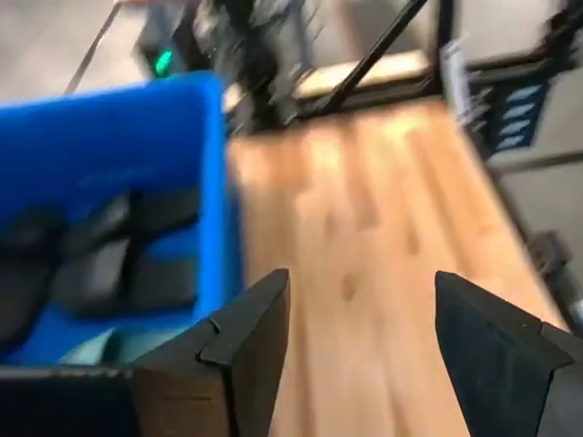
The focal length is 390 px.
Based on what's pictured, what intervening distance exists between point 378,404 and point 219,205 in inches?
11.42

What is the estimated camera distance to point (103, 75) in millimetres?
3232

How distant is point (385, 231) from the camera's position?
0.60 meters

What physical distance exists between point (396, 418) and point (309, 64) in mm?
603

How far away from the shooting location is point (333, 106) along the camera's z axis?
0.80 m

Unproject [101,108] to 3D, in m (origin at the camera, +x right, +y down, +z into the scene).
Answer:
(-0.282, -0.165, 0.620)

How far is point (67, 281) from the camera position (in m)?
0.58

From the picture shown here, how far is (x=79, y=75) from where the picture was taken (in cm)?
330.1

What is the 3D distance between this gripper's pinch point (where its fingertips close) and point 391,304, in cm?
44.0

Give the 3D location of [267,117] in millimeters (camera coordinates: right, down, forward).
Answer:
(-46, -207, 812)

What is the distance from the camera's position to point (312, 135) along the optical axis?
2.582 feet

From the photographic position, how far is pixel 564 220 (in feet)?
4.92

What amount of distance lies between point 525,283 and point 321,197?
34.0cm

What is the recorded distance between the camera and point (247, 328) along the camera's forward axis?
0.233 ft

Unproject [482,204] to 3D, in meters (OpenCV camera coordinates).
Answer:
(0.302, -0.022, 0.592)

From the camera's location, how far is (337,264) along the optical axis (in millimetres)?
582

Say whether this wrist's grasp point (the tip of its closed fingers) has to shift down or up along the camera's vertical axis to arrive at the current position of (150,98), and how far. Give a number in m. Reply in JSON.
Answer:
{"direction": "up", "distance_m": 0.200}

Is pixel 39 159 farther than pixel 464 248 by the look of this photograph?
Yes

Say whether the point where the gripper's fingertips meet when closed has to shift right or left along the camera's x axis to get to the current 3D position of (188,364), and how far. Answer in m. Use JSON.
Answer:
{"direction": "left", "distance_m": 0.037}

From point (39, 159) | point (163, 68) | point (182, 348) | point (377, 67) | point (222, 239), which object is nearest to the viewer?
point (182, 348)

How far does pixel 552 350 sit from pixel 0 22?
568.1cm

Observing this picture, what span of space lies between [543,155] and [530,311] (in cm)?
160.5

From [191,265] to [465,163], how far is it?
0.48 m

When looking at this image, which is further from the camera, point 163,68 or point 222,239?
point 163,68

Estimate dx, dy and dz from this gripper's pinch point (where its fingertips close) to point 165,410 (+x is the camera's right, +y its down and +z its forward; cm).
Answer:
(-3.4, -0.1, -6.7)

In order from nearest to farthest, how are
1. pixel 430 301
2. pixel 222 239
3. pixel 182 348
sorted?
pixel 182 348, pixel 222 239, pixel 430 301

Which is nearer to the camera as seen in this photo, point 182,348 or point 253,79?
point 182,348
